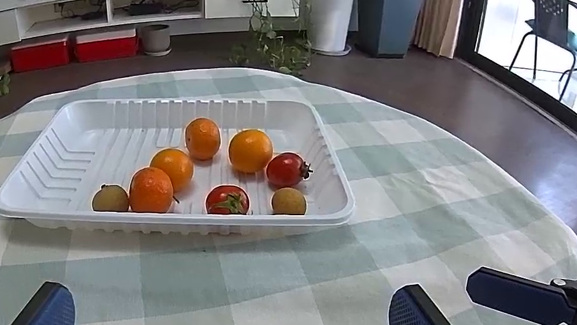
To reach the horizontal middle of the picture, the white tray at (95, 143) must slide right.
From the camera's view, relative to the tomato at (227, 198), the white tray at (95, 143) is on the left.
In image terms, the vertical direction the tomato at (227, 198) must move to reach the white tray at (95, 143) is up.
